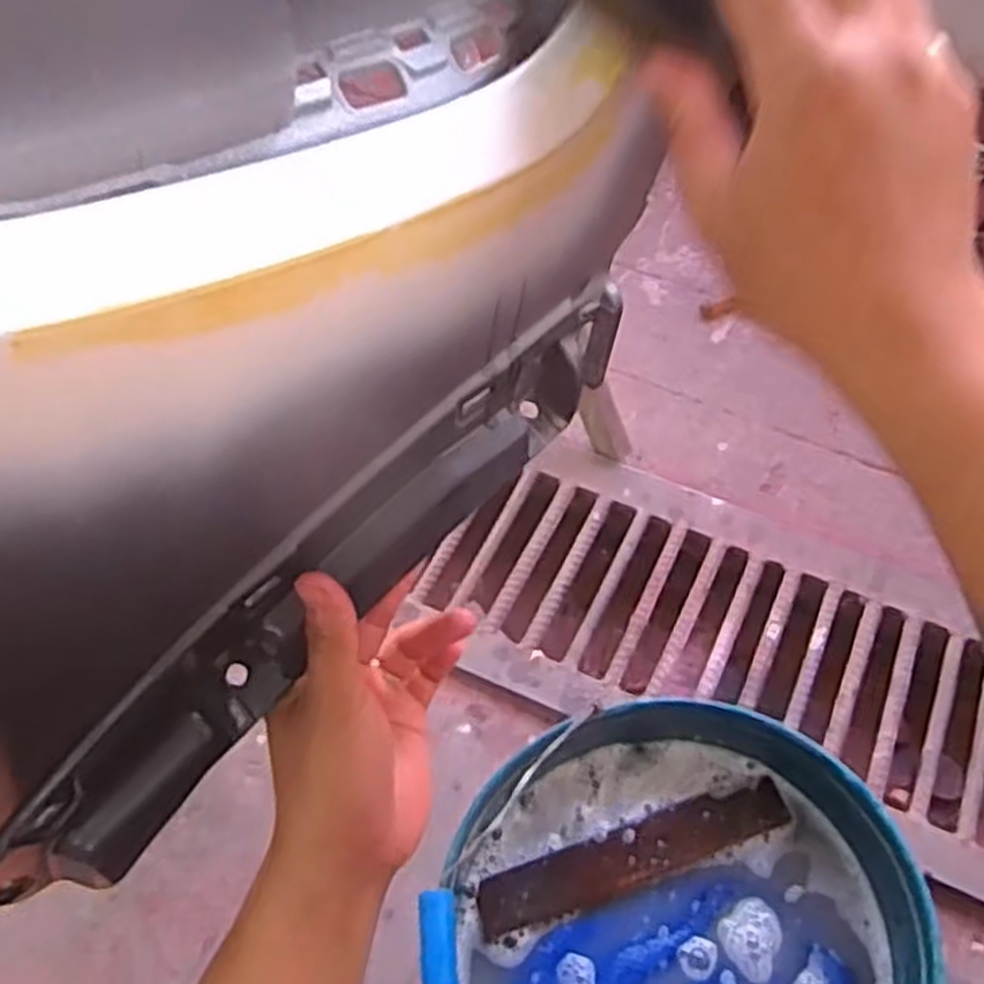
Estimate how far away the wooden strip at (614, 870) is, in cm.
65.2
